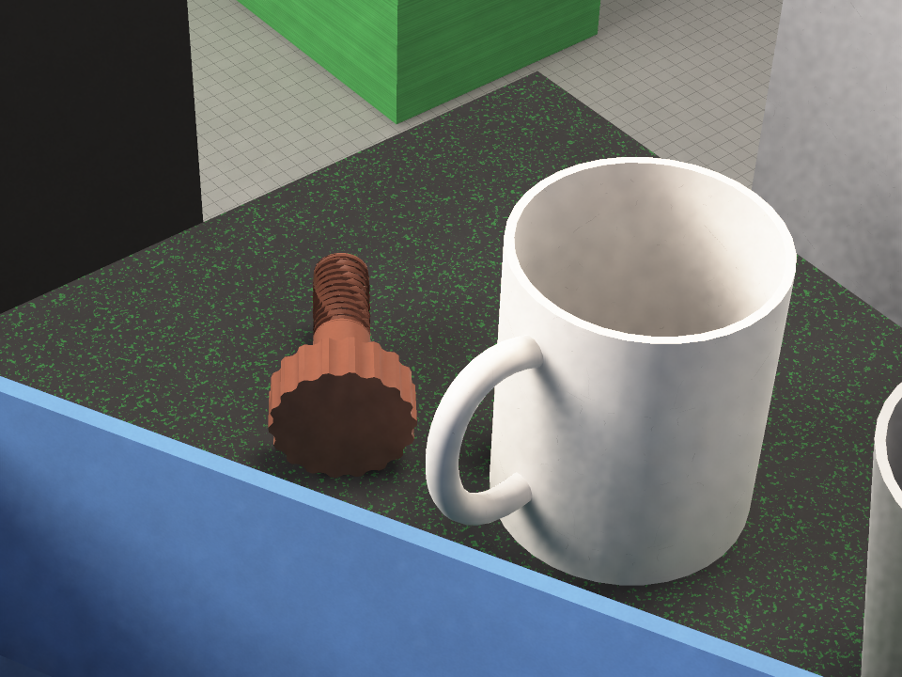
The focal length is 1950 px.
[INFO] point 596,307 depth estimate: 646 mm
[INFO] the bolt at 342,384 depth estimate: 618 mm
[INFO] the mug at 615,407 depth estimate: 565 mm
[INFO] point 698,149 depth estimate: 2086 mm
